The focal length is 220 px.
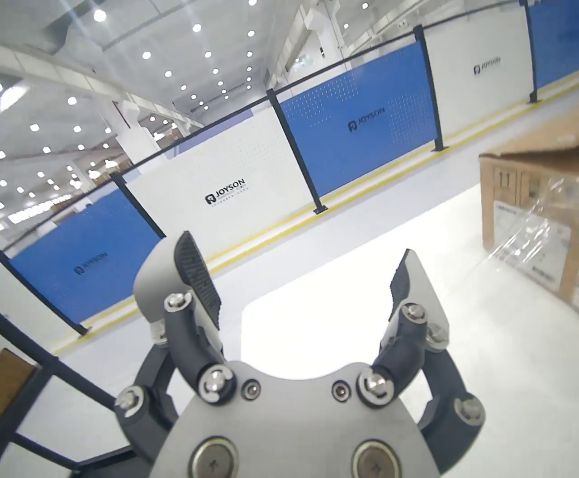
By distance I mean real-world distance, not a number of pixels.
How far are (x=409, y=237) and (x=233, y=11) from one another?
544.7 cm

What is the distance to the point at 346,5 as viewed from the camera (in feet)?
13.651

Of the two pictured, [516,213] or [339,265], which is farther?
[339,265]

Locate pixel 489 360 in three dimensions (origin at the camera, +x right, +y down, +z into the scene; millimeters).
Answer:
(222, 138, 227)

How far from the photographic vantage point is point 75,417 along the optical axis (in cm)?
127.2

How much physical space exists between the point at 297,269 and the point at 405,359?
58.77 inches

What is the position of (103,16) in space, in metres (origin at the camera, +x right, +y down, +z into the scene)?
(-2.804, -3.274, 2.774)

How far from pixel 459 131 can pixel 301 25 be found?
176.27 inches

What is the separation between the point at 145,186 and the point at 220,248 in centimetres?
85.6

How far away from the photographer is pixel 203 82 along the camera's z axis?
4.925 m

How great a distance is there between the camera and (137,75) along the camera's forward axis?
4.049 m

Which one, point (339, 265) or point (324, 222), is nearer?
point (339, 265)

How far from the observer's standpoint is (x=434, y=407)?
0.068m

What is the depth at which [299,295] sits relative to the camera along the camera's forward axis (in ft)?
1.489

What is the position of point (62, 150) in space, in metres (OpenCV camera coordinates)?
(-4.866, -1.868, 4.193)

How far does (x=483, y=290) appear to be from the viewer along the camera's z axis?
0.291m

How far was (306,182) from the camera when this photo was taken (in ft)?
6.760

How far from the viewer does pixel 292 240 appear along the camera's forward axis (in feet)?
6.364

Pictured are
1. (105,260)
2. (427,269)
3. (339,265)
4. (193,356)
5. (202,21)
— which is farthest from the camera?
(202,21)

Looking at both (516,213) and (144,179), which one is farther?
(144,179)

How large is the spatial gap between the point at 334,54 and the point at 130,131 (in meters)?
4.612

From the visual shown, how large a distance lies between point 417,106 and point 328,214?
133.0 cm

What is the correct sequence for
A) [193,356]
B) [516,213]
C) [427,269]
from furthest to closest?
[427,269] → [516,213] → [193,356]
